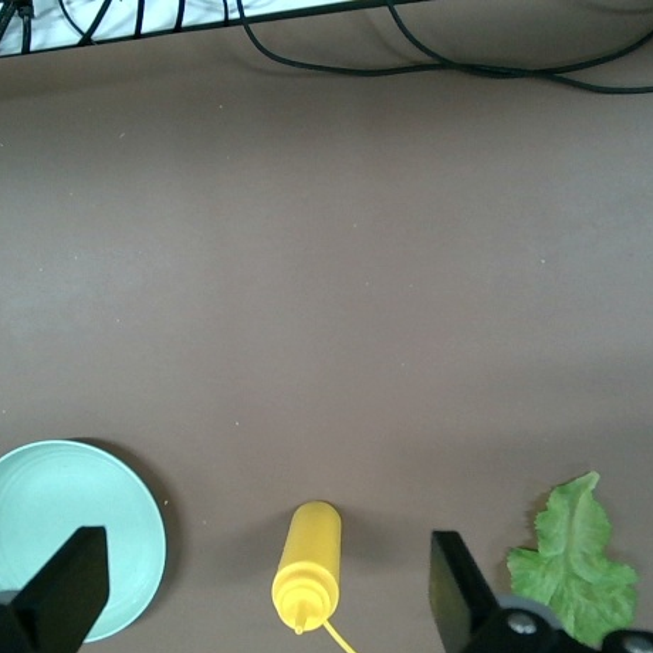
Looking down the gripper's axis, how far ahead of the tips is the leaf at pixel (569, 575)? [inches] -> Roughly 12.3 in ahead of the tips.
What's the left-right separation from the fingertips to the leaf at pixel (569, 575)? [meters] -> It comes to 0.251 m right.
